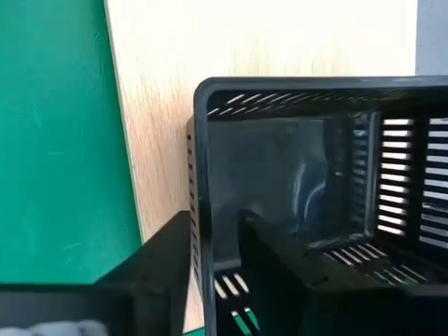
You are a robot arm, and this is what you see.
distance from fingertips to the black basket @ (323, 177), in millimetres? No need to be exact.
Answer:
122 millimeters
